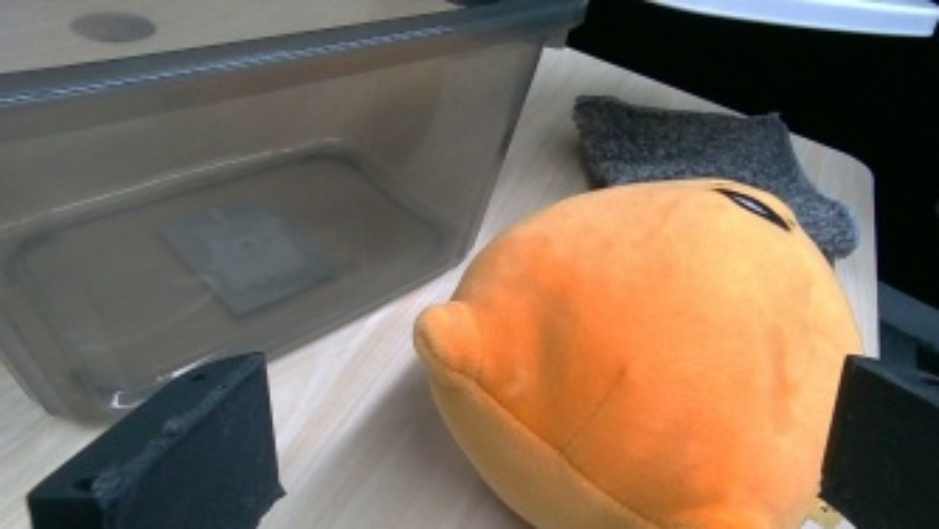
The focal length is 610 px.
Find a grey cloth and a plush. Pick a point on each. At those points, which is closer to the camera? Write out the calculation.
Grey cloth: at (645, 144), depth ≈ 39.6 cm
Plush: at (636, 341), depth ≈ 15.0 cm
Comparison: 15.0 < 39.6
Closer: plush
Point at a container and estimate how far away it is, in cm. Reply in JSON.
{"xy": [198, 170], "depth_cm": 16.0}
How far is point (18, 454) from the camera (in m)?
0.198
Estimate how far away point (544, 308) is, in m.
0.162
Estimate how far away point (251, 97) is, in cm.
15.5
